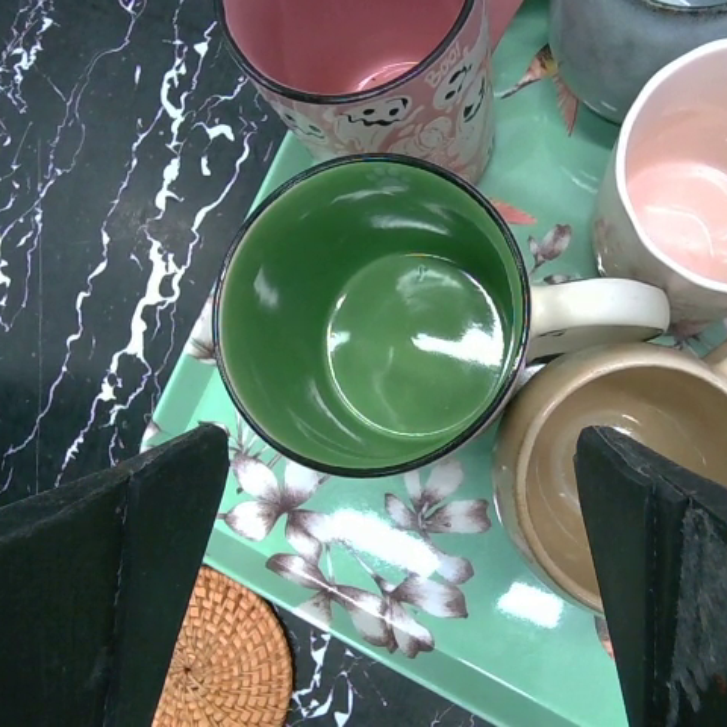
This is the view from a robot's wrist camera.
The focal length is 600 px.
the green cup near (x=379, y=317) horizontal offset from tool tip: 1.5 centimetres left
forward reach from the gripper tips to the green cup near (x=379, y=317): 11.7 centimetres
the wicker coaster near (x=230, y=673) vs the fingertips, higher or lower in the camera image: lower
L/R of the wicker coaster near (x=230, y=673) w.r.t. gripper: left
